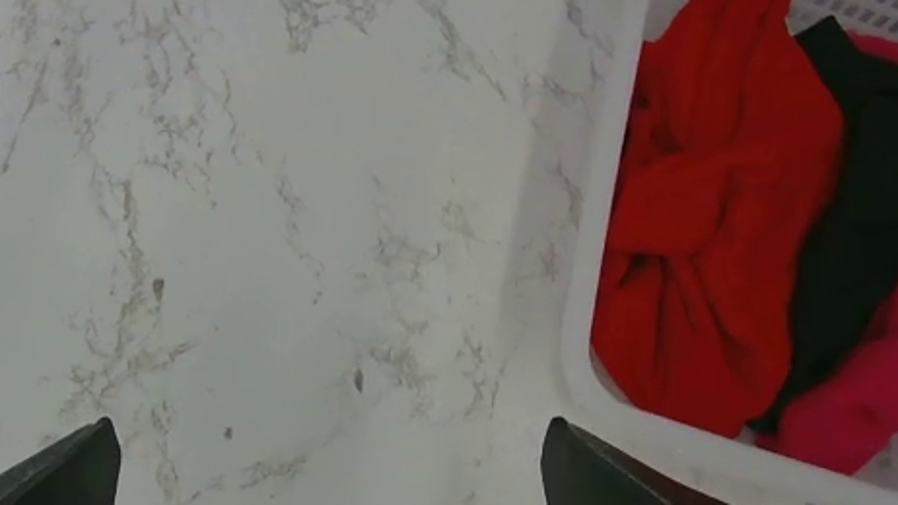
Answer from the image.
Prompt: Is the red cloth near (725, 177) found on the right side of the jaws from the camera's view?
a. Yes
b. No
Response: a

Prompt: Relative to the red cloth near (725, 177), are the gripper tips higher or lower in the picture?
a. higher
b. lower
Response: b

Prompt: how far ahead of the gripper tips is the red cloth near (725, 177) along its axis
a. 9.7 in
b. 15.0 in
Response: a

